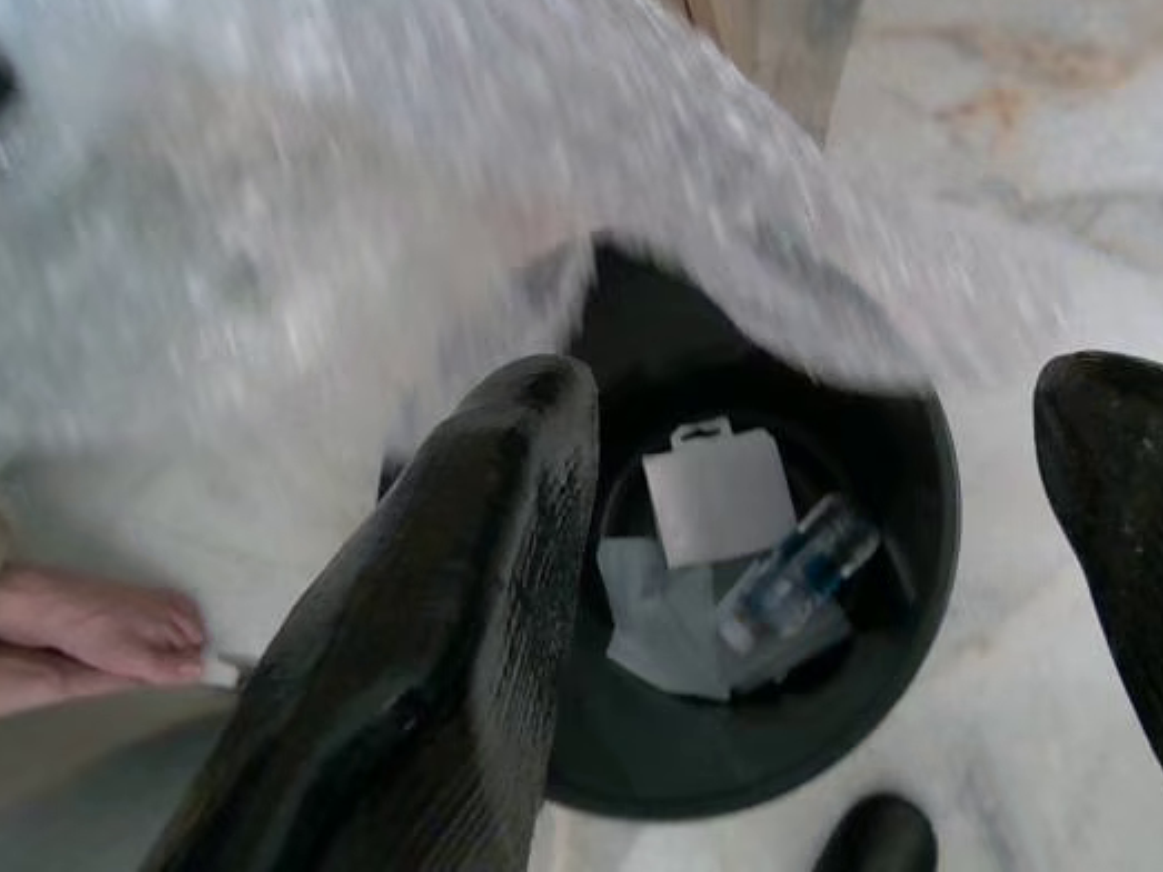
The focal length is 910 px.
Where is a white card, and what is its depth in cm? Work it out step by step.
Position in the image: (701, 488)
Edges: (699, 423), (736, 558)
Apparent size = √((736 − 699)² + (558 − 423)²) = 140 px
True size ≈ 10.4 cm
Distance = focal length × true size ÷ apparent size = 910 × 10.4 ÷ 140 = 67.6 cm
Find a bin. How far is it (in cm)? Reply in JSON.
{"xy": [875, 695], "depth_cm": 41.1}
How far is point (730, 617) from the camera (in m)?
0.659
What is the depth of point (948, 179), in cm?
77.2
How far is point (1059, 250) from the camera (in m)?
0.728
